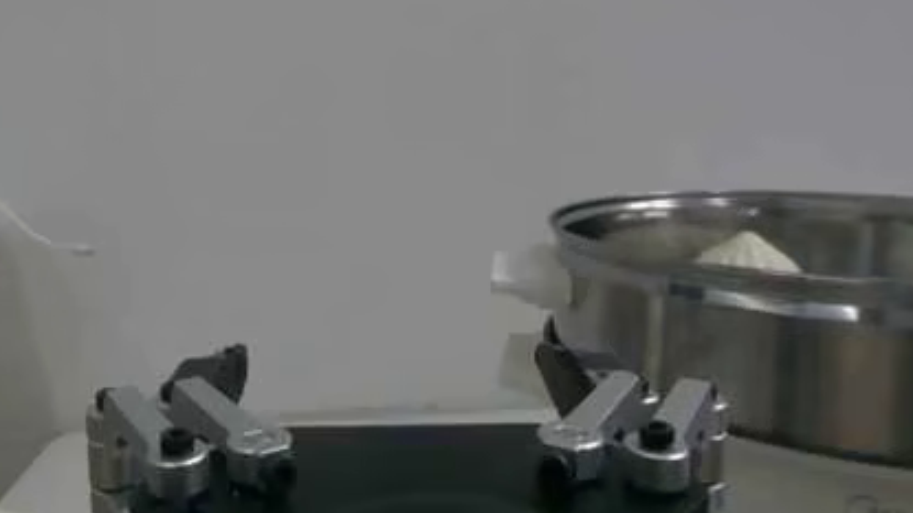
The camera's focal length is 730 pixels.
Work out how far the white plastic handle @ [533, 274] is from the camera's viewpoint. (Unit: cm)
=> About 40.3 cm.
